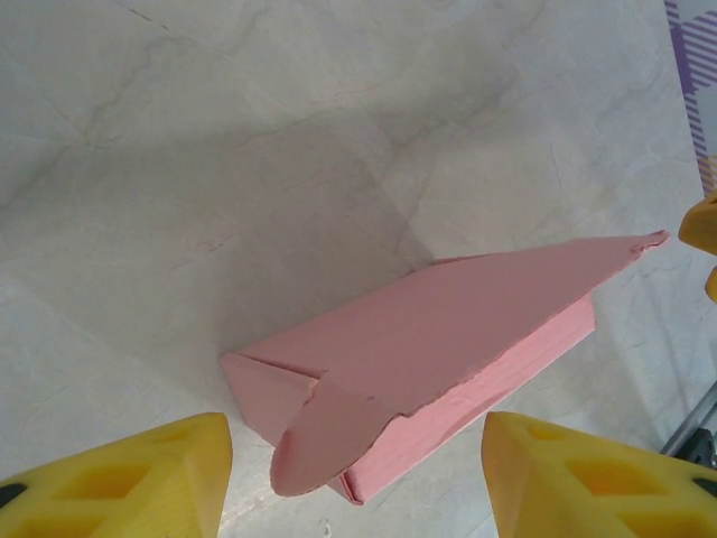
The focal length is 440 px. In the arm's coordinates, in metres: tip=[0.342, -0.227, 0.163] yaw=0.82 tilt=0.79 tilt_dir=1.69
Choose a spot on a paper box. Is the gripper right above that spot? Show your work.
Paper box: at (354, 392)
Spot straight below the gripper: (193, 374)
Error right in the image ~ 0.014 m
Error up in the image ~ 0.005 m (as if seen from straight overhead; perspective puts the point's pixel below the landing spot)
Image right, in the arm's axes = (cos(yaw), sin(yaw)) = (cos(0.82), sin(0.82)) = (0.682, 0.731)
Image up, in the arm's axes = (-sin(yaw), cos(yaw)) = (-0.731, 0.682)
Move = error right * image right + error up * image up = 0.014 * (0.682, 0.731) + 0.005 * (-0.731, 0.682) = (0.006, 0.014) m
Target = tip + move = (0.342, -0.227) + (0.006, 0.014) = (0.348, -0.213) m
Length of the move = sqrt(0.006**2 + 0.014**2) = 0.015 m
Lined up (within 0.02 m)? 0.015 < 0.02, so yes
